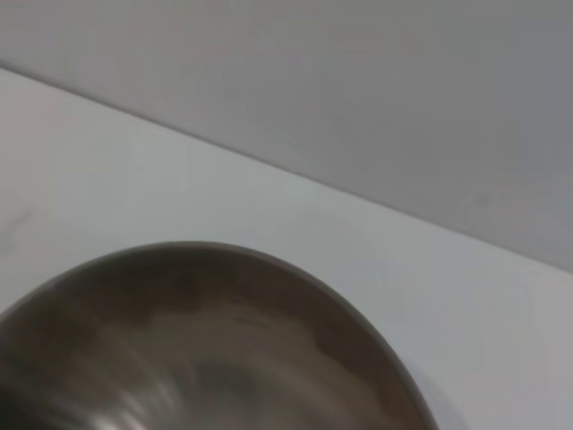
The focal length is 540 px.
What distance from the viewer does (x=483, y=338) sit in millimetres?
345

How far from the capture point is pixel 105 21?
1.439 ft

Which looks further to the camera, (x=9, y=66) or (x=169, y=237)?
(x=9, y=66)

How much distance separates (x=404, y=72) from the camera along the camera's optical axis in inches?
13.18

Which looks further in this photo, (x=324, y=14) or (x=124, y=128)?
(x=124, y=128)

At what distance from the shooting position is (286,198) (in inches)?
16.98

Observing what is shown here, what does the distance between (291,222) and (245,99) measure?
0.333 ft

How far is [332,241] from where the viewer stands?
40.0 centimetres

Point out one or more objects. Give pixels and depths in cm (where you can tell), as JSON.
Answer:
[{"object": "grey wall", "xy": [359, 81], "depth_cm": 35.5}, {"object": "bowl", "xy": [206, 340]}, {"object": "white table", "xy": [180, 187], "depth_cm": 44.2}]

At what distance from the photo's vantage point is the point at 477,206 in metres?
0.378

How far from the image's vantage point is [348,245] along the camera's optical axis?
0.398 m

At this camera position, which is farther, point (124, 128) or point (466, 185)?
point (124, 128)

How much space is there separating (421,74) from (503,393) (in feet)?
0.640

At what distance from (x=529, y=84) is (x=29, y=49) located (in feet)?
1.469

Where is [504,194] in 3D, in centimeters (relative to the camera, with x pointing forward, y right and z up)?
(36.1, 14.0, 1.4)

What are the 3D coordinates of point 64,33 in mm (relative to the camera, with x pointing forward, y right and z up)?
(477, -199, 159)

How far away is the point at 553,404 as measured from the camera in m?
0.315

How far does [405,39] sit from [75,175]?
290mm
